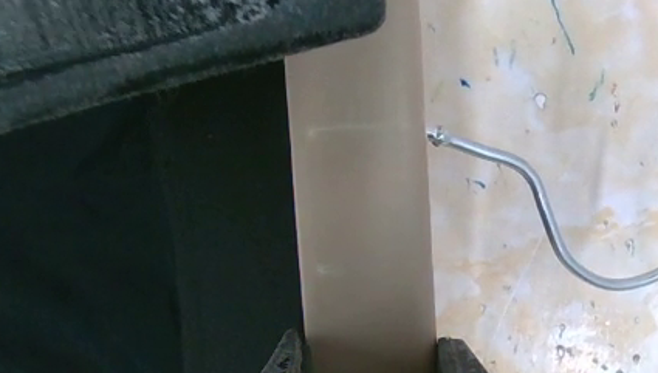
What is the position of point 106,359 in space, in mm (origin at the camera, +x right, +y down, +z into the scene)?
(-72, 57, 223)

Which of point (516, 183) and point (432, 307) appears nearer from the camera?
point (432, 307)

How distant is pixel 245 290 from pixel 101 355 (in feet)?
0.169

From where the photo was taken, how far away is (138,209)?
23.0 centimetres

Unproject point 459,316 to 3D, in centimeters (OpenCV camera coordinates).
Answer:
(4.3, 4.3, 21.3)

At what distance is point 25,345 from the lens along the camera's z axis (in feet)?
0.741

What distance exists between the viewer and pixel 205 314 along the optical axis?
221mm

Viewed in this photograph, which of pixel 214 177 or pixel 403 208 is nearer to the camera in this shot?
pixel 403 208

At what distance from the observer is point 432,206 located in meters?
0.220

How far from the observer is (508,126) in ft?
0.726

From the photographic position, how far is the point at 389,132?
0.135m

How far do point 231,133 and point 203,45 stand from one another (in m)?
0.158

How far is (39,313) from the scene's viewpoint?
0.227 m

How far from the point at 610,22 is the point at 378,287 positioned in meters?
0.143

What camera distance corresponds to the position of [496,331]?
0.692 feet

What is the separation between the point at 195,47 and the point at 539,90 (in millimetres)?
175

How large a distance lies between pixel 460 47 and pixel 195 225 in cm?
10.6

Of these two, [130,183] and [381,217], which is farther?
[130,183]

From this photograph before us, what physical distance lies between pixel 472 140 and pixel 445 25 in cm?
4.0

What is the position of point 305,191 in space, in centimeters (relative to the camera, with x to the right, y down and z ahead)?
(-0.4, 0.1, 13.6)

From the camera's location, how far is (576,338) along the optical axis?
0.207 metres
